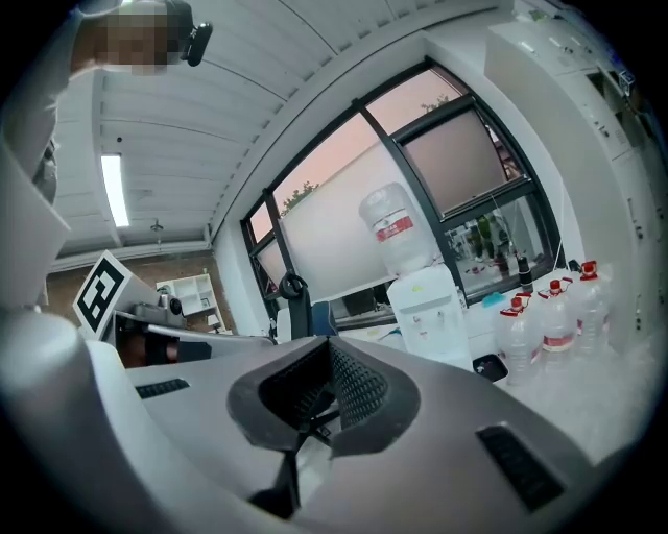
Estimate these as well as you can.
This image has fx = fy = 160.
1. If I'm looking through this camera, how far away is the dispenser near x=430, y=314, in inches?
25 inches or so.
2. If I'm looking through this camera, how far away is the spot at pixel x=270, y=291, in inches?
104 inches or so.
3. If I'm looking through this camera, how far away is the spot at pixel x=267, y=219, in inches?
96 inches or so.
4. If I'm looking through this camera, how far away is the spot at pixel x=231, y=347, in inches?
4 inches or so.
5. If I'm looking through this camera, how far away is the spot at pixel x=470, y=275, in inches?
43 inches or so.
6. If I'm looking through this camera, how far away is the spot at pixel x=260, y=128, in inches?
58 inches or so.
